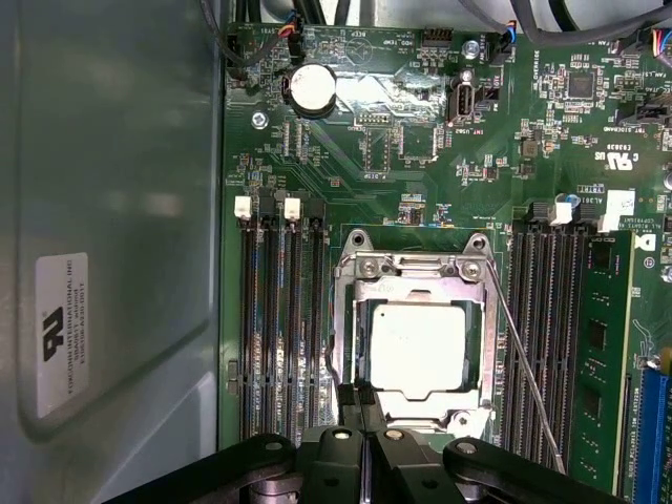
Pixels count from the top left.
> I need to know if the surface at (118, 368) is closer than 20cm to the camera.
Yes
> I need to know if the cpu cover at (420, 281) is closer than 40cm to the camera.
Yes
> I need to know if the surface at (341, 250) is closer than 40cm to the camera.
Yes
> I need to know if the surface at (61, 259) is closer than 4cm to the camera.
No
